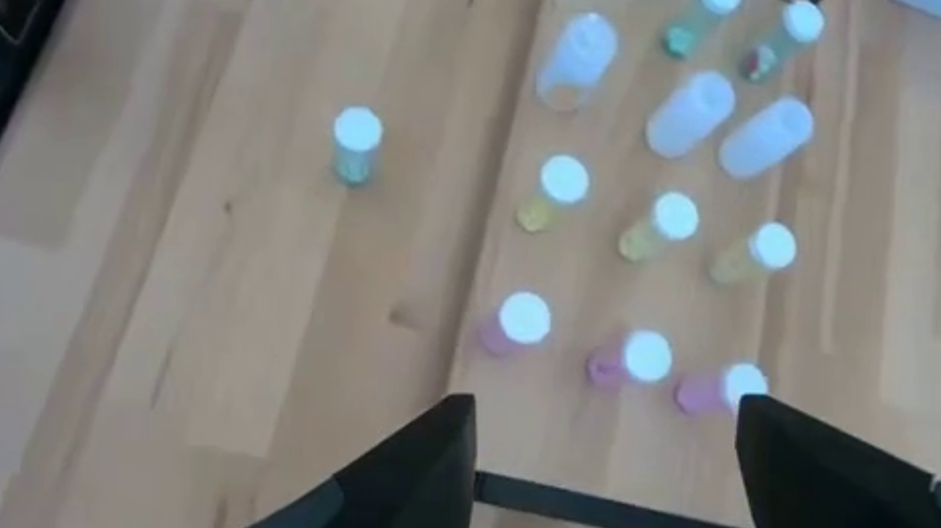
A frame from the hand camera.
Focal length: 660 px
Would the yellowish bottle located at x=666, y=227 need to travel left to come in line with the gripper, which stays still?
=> Yep
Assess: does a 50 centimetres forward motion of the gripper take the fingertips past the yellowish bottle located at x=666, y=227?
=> Yep
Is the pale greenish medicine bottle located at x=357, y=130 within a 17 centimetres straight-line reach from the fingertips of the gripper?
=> Nope
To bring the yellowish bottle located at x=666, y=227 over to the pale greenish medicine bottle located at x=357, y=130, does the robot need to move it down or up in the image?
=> up
